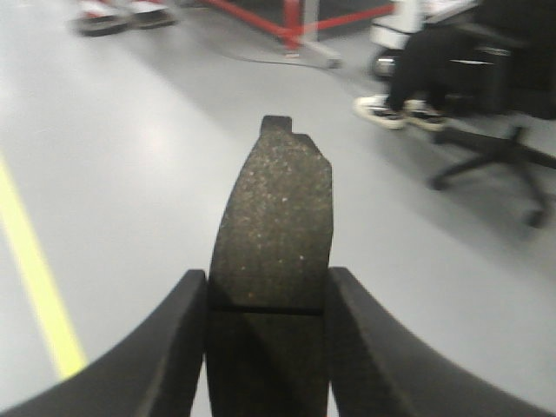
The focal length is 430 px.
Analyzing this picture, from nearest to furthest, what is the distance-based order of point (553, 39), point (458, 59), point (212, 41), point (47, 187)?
point (553, 39)
point (458, 59)
point (47, 187)
point (212, 41)

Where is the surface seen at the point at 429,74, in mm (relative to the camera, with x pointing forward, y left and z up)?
(1687, -632, 451)

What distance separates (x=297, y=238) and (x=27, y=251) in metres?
1.605

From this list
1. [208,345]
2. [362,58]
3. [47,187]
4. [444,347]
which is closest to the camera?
[208,345]

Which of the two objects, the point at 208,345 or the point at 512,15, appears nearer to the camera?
the point at 208,345

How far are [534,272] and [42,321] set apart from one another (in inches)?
60.43

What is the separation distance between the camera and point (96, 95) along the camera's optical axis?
7.866 feet

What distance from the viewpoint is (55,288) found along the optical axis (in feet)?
4.435

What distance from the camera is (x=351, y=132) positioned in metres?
2.108

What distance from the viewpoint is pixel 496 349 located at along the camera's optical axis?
46.96 inches

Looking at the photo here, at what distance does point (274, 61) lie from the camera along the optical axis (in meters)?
2.809

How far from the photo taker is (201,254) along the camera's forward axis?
147.4 centimetres

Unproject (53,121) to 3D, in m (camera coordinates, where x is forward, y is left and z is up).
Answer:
(2.173, 1.079, 0.344)

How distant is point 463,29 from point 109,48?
234.9cm

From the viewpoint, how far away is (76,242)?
4.954 feet

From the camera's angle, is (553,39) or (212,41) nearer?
(553,39)

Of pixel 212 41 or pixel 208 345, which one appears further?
pixel 212 41

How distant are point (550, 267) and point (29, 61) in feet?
9.839

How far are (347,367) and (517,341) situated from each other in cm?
136.7

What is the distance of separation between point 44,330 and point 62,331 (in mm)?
50

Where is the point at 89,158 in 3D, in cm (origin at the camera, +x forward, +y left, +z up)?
(192.0, 79.3, 13.8)

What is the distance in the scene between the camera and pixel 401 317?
126.9 centimetres

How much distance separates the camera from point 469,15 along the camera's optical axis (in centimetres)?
157.0
